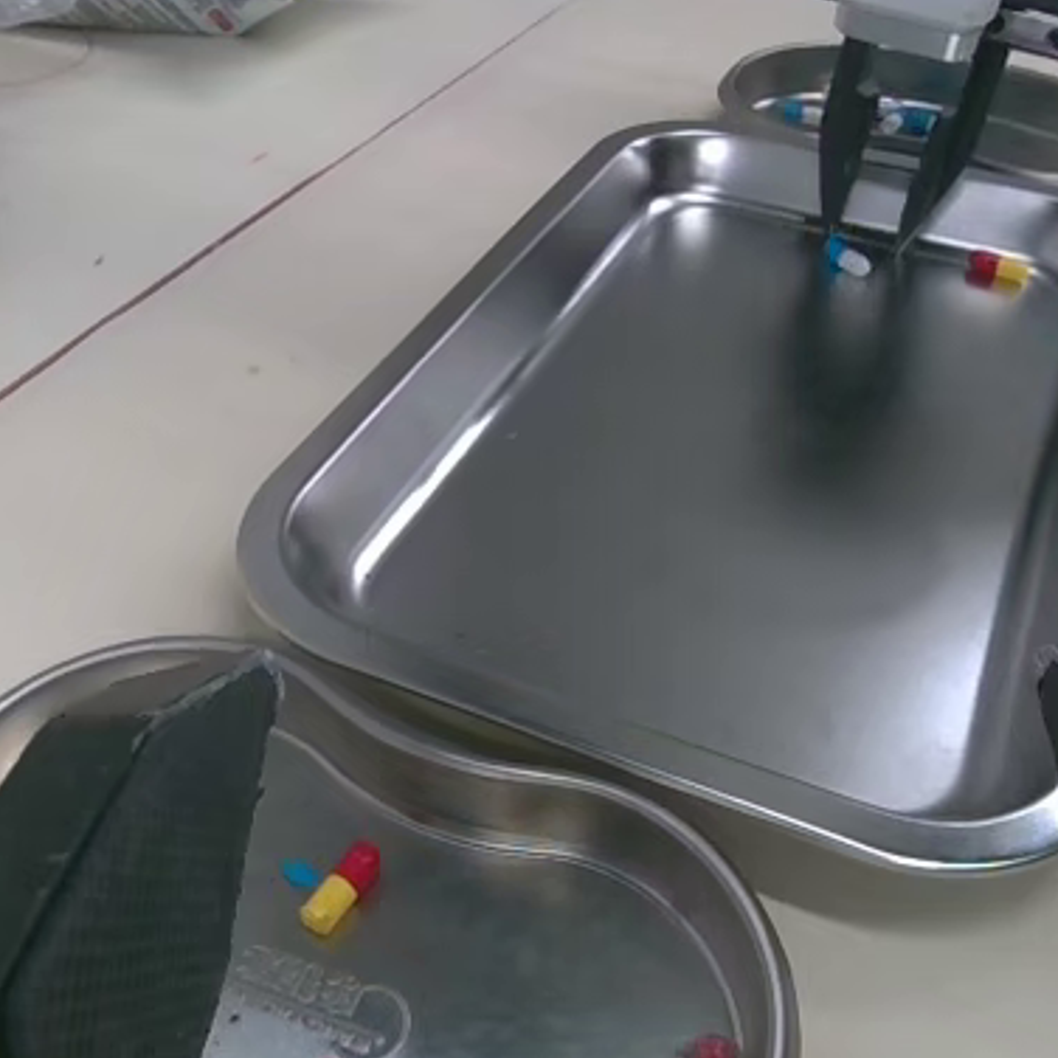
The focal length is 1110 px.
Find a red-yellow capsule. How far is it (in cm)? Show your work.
Position in the image: (350, 879)
Endpoints: (310, 928), (375, 850)
Size in pixels = √((375 − 310)² + (928 − 850)²) = 102 px
True size ≈ 2.0 cm
Depth = focal length × true size / size in pixels = 1110 × 2.0 / 102 = 21.8 cm
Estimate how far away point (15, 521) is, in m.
0.30
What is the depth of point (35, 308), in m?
0.38
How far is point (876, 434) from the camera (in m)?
0.34
